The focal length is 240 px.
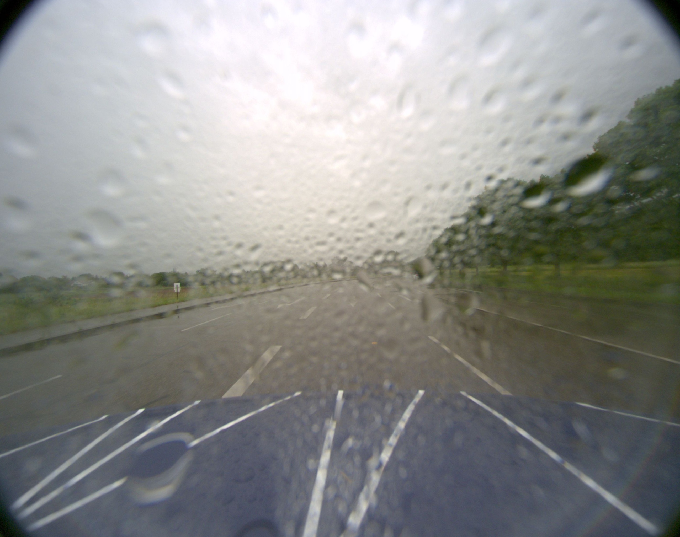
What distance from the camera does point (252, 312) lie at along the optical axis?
1090 centimetres

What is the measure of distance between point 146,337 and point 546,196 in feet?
98.3

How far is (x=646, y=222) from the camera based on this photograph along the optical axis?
46.3 ft

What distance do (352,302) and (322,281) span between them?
29.5m

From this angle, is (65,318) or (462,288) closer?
(65,318)

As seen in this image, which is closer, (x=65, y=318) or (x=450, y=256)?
(x=65, y=318)

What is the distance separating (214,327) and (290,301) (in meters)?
6.62

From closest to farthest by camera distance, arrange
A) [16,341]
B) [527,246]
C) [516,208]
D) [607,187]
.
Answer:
[16,341]
[607,187]
[516,208]
[527,246]

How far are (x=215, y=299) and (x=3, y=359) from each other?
1125 centimetres

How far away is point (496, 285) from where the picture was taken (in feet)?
63.7

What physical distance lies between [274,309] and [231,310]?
88.1 inches

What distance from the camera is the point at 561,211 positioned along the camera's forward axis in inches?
757

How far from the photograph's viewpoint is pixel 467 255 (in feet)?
188

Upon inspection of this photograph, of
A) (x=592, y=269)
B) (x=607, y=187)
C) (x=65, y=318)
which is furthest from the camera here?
(x=592, y=269)

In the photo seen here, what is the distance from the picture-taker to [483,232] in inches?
1197

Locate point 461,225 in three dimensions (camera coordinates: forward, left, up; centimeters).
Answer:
(4021, -2031, 768)

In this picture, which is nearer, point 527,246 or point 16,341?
point 16,341

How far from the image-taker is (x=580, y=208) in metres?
18.8

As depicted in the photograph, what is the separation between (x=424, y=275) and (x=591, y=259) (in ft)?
240

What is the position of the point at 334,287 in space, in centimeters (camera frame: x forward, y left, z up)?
(2452, 72, -171)

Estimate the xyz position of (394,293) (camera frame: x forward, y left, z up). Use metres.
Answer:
(17.17, -3.82, -1.59)

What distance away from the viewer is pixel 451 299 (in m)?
13.7

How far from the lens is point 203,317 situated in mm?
10089
